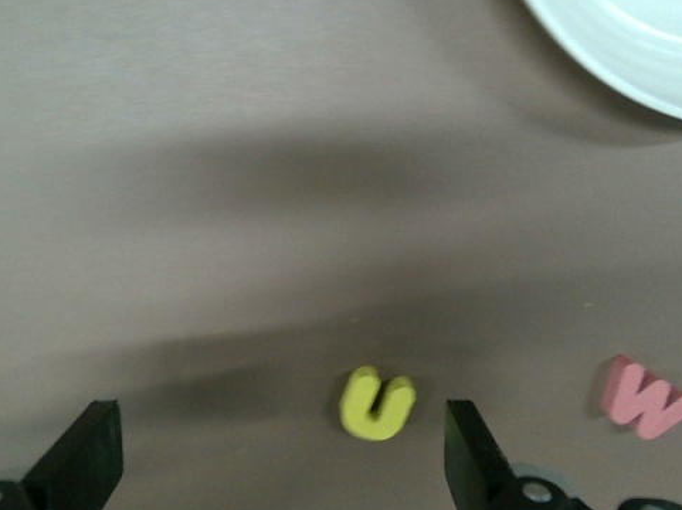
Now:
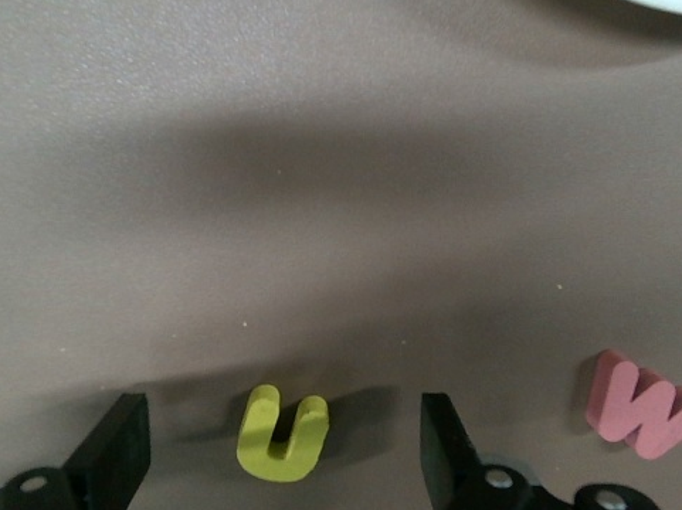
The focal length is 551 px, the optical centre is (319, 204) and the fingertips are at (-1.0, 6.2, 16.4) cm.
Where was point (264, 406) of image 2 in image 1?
[366, 381]
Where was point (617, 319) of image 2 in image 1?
[629, 331]
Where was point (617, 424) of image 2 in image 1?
[624, 411]
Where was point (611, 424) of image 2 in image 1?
[620, 411]
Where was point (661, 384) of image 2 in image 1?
[660, 382]
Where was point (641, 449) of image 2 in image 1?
[641, 432]
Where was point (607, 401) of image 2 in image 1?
[618, 394]
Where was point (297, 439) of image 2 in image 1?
[389, 408]
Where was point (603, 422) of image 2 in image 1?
[613, 410]
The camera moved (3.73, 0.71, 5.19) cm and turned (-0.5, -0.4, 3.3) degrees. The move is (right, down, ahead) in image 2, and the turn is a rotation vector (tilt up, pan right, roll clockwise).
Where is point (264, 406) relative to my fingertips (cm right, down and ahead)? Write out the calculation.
In image 1: (366, 381)
Lens distortion: small
Corrected for the turn = (366, 381) rotated by (0.5, 0.4, -3.3) degrees = (380, 373)
Disparity in x = 380 - 264 = 116 px
Pixels from centre = 380 - 319 = 61 px
Depth = (focal length × move right - pixels from centre × move ahead) / disparity = (551 × 3.73 - 61 × 5.19) / 116 = (2055.23 - 316.59) / 116 = 1738.64 / 116 = 15.0 cm
Right of the camera = (x - centre x) × depth / focal length = (264 - 319) × 15.0 / 551 = -1.5 cm
Down from the camera = (y - centre y) × depth / focal length = (406 - 204) × 15.0 / 551 = 5.5 cm
Offset = (right, down, depth) - fingertips = (-1.5, 5.5, 15.0) - (-1.0, 6.2, 16.4) = (-0.5, -0.7, -1.4) cm
Between the fingers? yes
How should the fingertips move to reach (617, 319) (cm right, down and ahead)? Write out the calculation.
In image 1: (629, 331)
Lens distortion: small
Corrected for the turn = (629, 331) rotated by (0.5, 0.4, -3.3) degrees = (640, 308)
Disparity in x = 640 - 617 = 23 px
Pixels from centre = 640 - 319 = 321 px
Depth = (focal length × move right - pixels from centre × move ahead) / disparity = (551 × 3.73 - 321 × 5.19) / 23 = (2055.23 - 1665.99) / 23 = 389.24 / 23 = 16.9 cm
Right of the camera = (x - centre x) × depth / focal length = (617 - 319) × 16.9 / 551 = 9.1 cm
Down from the camera = (y - centre y) × depth / focal length = (319 - 204) × 16.9 / 551 = 3.5 cm
Offset = (right, down, depth) - fingertips = (9.1, 3.5, 16.9) - (-1.0, 6.2, 16.4) = (10.1, -2.7, 0.5) cm
Between the fingers? no
